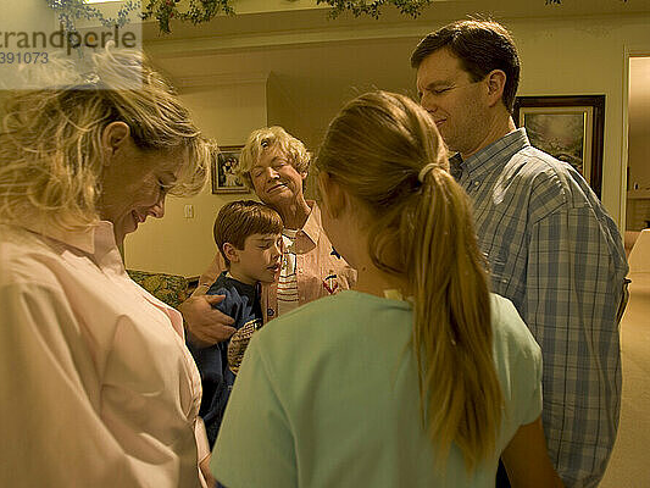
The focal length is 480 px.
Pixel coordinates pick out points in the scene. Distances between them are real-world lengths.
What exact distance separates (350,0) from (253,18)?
461 millimetres

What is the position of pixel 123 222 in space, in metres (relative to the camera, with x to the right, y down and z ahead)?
(-0.22, -0.02, 0.53)

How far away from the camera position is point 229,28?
2271 millimetres

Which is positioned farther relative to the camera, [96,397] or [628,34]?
[628,34]

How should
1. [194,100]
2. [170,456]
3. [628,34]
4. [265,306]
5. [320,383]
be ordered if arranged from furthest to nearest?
[628,34] → [265,306] → [194,100] → [170,456] → [320,383]

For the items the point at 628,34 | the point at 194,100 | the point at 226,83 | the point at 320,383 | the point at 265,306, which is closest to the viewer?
the point at 320,383

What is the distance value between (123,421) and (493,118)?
2.21 feet

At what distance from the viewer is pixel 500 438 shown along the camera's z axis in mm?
431

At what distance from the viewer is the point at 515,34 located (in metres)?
2.38

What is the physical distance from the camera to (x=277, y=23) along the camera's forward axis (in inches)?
90.2

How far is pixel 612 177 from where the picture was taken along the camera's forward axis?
8.19 ft

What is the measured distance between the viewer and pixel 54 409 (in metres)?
0.36

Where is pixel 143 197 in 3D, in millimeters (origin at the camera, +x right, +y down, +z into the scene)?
(-194, -50, 507)

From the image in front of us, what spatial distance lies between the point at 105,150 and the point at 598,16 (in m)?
2.66

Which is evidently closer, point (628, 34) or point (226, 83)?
point (226, 83)

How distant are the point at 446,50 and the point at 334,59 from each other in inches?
76.0

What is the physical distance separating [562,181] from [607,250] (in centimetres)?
11

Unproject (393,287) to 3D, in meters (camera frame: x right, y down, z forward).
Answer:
(0.06, 0.04, 0.40)

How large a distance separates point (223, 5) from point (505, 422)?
2141 millimetres

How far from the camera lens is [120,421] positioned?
1.37ft

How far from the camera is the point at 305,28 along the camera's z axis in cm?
235

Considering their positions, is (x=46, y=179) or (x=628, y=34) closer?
(x=46, y=179)

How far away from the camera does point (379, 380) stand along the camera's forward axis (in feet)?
1.22
